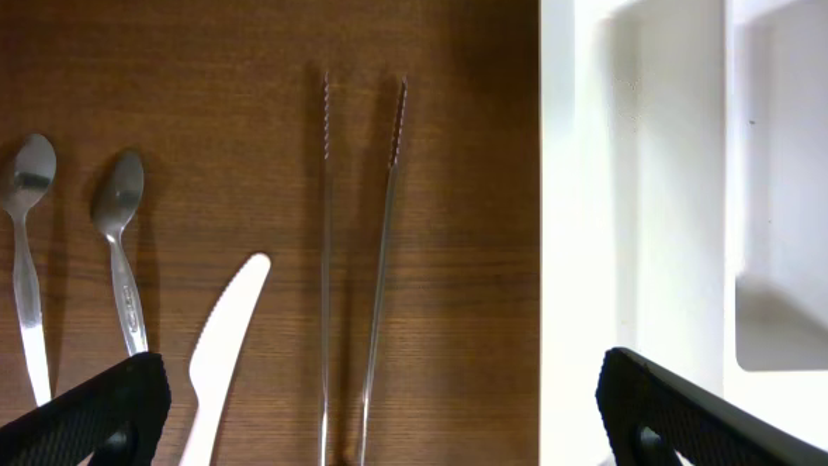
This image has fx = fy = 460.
[request] To get my fingers lined up with the white knife, which way and how far do I move sideways? Tell me briefly.
[reply] Around 0.090 m to the left.
[request] To get my fingers lined up with the thin shiny metal utensil at (x=24, y=179), which way and how far do I move sideways? Tell me briefly.
[reply] Around 0.183 m to the left.
[request] To get my fingers lined up with the metal spoon at (x=118, y=199), which way and how far do I move sideways? Tell me briefly.
[reply] Around 0.137 m to the left.
